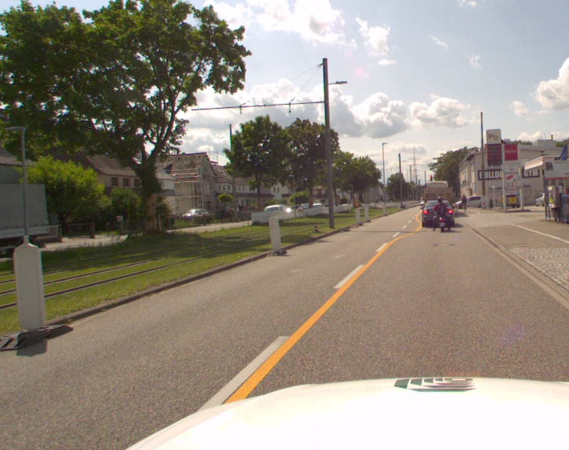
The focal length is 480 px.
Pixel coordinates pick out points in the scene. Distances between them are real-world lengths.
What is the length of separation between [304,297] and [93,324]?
2830mm

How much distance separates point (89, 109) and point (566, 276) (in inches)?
867

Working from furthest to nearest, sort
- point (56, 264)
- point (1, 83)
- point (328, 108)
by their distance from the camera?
point (328, 108), point (1, 83), point (56, 264)

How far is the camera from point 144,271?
14634 mm

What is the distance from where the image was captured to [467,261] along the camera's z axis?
10907 millimetres

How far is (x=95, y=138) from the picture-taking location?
29999mm

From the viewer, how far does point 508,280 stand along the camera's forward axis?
7.96 metres

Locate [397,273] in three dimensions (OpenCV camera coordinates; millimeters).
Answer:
(2332, 991, 9617)

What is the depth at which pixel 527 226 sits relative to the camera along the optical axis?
64.7 feet

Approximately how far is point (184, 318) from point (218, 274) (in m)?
5.18

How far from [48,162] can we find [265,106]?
22250mm

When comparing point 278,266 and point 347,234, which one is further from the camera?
point 347,234

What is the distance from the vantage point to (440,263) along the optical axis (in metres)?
10.8

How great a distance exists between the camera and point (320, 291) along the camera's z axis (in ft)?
26.8

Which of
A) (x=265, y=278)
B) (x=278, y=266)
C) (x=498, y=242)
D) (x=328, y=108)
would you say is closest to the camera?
(x=265, y=278)

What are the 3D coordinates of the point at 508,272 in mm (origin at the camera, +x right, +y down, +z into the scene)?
(4366, 968, 8702)

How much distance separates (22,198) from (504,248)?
1760 cm

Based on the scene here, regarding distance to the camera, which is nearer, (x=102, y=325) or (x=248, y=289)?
(x=102, y=325)

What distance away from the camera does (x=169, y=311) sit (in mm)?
8184

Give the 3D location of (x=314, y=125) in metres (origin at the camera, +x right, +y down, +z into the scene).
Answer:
(4.18, -12.20, 61.06)

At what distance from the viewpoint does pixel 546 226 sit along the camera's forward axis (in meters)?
18.7

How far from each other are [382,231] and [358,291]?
55.4 feet
